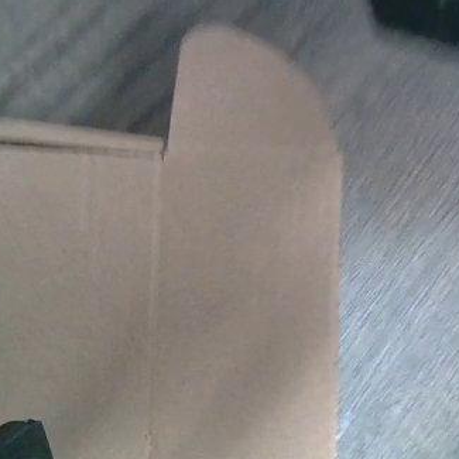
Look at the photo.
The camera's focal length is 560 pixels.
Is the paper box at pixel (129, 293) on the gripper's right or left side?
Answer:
It's left for the paper box.
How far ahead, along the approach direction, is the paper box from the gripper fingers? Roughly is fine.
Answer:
About 0.06 meters, forward only.
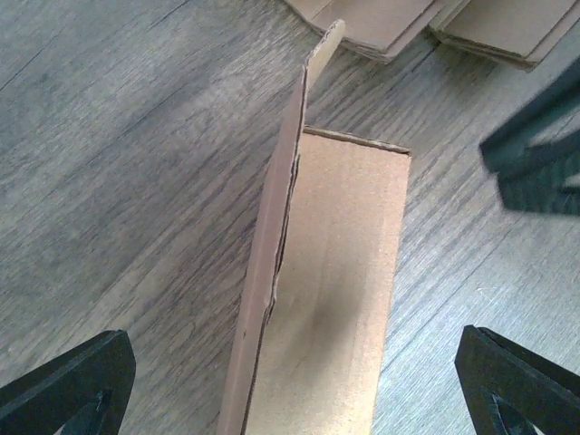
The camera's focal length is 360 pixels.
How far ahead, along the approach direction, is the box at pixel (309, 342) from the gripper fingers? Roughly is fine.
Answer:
About 0.03 meters, forward only.
